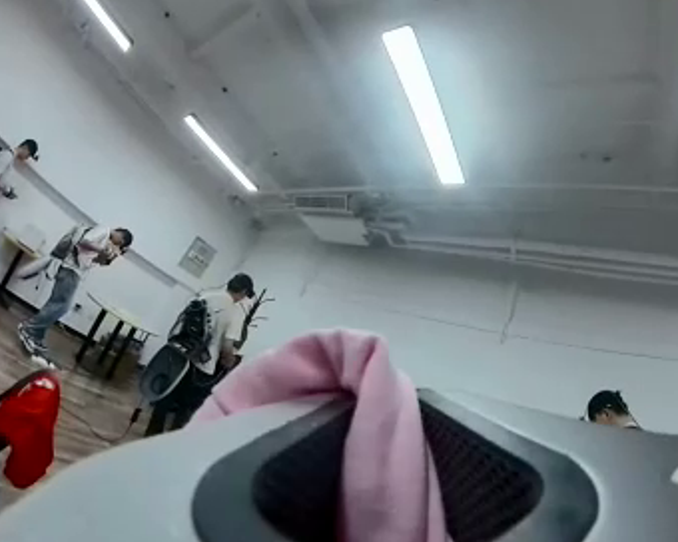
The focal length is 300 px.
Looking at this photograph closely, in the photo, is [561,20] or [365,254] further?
[365,254]

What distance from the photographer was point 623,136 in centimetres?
181.1

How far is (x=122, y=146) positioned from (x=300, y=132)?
8.612ft

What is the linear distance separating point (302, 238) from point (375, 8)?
353.2 centimetres

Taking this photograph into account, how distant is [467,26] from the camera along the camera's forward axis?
1.759 m

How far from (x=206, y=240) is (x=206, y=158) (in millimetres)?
1380

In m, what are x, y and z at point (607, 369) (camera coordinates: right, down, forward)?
(2.258, 0.916, 1.936)

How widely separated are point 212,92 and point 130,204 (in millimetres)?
2012

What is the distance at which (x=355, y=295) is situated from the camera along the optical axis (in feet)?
12.421

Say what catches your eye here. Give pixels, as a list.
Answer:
- pink cloth [393, 507]

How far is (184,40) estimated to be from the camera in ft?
9.587

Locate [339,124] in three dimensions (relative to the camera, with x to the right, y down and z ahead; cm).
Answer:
(-2.0, -150.7, 289.8)

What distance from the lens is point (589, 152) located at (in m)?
2.132

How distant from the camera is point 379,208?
3553 mm

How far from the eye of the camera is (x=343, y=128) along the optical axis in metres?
2.942

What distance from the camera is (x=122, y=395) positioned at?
303.4 cm

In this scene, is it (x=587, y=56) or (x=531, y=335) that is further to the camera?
(x=531, y=335)
